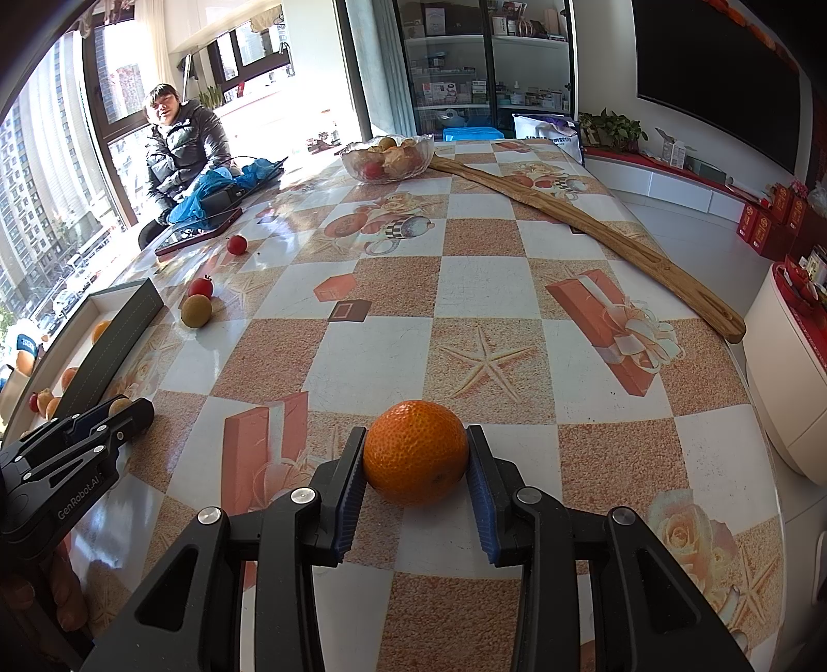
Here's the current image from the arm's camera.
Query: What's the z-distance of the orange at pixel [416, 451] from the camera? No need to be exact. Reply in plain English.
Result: It's roughly 9 centimeters from the lens.
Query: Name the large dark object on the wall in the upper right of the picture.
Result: A television
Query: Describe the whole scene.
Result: A black gripper holds an orange fruit above a table with a checkered, patterned cover in a bright room. More fruit, a clear bowl, an open box and a long piece of wood are on the table, and a person in a dark puffy jacket sits near the windows. A large dark screen hangs on the wall at the right, and shelves stand in the background.
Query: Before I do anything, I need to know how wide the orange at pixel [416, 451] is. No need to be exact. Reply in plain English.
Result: The orange at pixel [416, 451]: about 3 centimeters.
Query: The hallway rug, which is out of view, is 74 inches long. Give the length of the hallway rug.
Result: The hallway rug is 74 inches long.
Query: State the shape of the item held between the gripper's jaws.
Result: Round, like a ball
